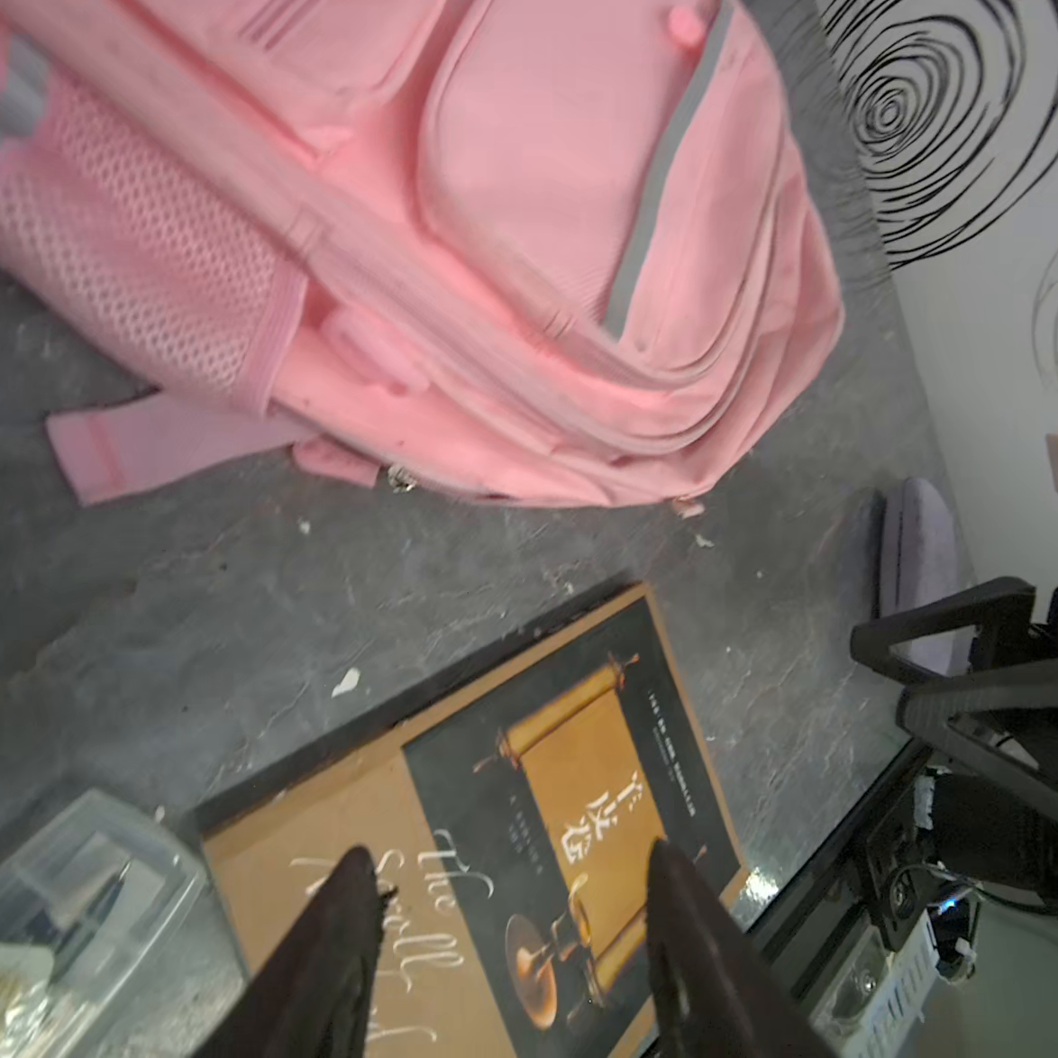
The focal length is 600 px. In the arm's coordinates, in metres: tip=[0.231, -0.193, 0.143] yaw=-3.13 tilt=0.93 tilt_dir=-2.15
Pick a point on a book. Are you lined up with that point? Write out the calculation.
Book: at (507, 793)
Going straight down, the gripper lands at: (280, 789)
Error right in the picture ~ 0.085 m
Error up in the picture ~ -0.008 m
Picture right, in the arm's axes = (cos(yaw), sin(yaw)) = (cos(-3.13), sin(-3.13)) = (-1.000, -0.012)
Picture up, in the arm's axes = (-sin(yaw), cos(yaw)) = (0.012, -1.000)
Move = error right * picture right + error up * picture up = 0.085 * (-1.000, -0.012) + (-0.008) * (0.012, -1.000) = (-0.085, 0.007) m
Goal = tip + move = (0.231, -0.193) + (-0.085, 0.007) = (0.146, -0.186) m
Length of the move = sqrt((-0.085)**2 + 0.007**2) = 0.085 m
Lined up (within 0.02 m)? 0.085 >= 0.02, so no
